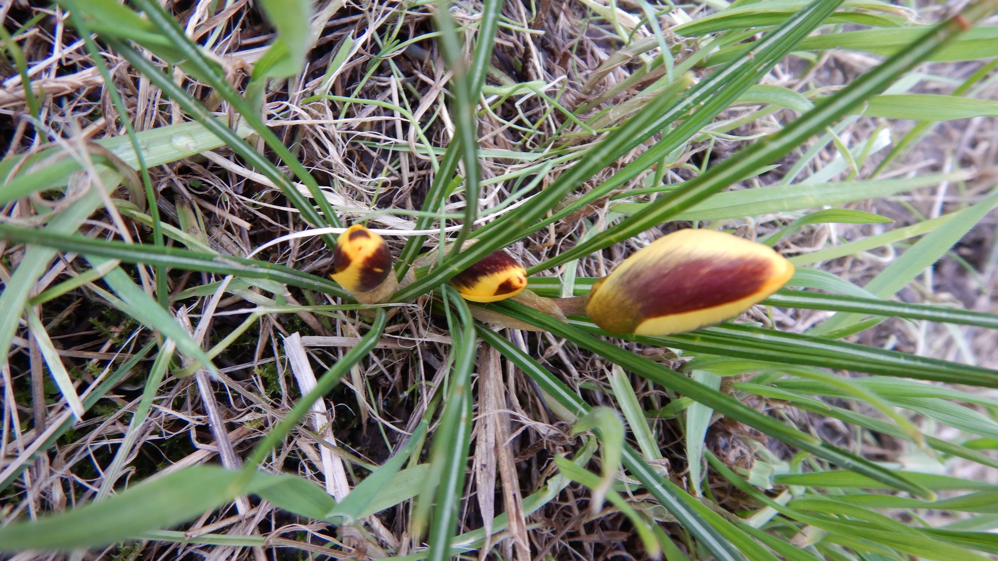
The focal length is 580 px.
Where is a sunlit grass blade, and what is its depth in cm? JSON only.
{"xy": [709, 397], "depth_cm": 8.4}
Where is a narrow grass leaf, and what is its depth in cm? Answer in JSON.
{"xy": [775, 141], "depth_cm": 6.7}
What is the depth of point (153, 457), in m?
0.108
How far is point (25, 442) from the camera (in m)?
0.098
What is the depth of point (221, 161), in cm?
10.7
